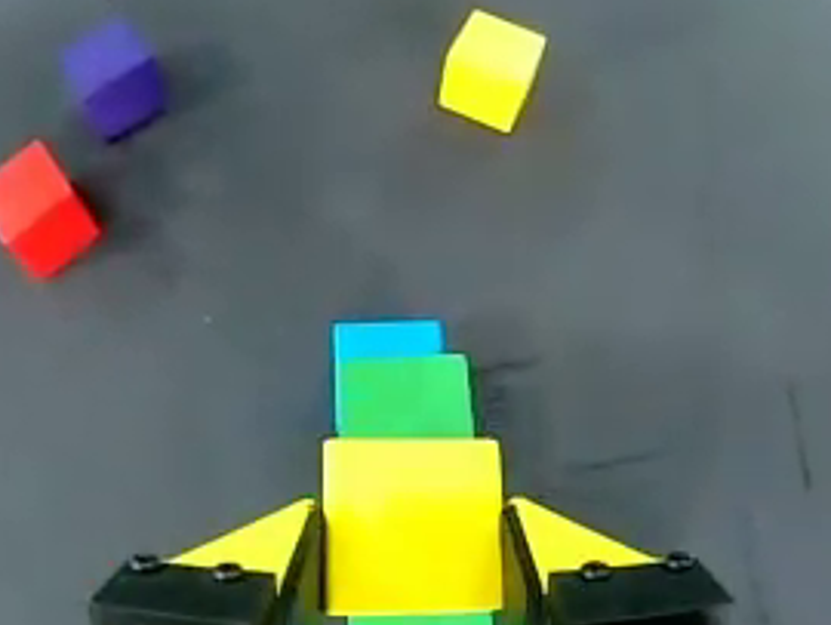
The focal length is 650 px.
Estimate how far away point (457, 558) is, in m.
0.11
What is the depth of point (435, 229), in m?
0.23
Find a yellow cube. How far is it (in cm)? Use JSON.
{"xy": [413, 521], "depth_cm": 11.3}
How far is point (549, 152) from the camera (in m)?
0.25
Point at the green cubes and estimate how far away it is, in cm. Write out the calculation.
Position in the image: (404, 398)
Endpoints: (337, 395), (469, 395)
Apparent span = 469 - 337 = 132 px
Real span ≈ 2.9 cm
Distance = focal length × real span / apparent span = 650 × 2.9 / 132 = 14.3 cm
